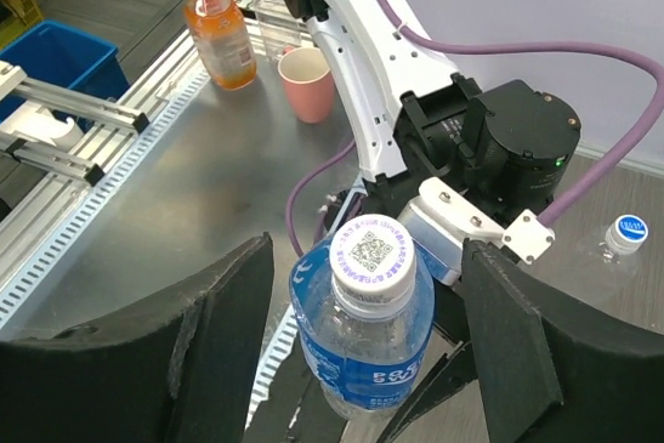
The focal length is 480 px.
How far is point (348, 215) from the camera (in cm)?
70.2
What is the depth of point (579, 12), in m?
0.648
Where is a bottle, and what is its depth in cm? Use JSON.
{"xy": [361, 289], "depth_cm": 15.3}
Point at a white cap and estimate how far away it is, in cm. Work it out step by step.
Pixel: (370, 251)
Edges: (373, 215), (373, 318)
Size in the image = 318 - 215 = 103 px
Real size ~ 3.6 cm
Depth = focal length * real size / size in the image = 480 * 3.6 / 103 = 16.8 cm
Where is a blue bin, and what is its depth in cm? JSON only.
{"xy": [55, 52], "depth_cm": 157.0}
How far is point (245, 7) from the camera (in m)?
0.962
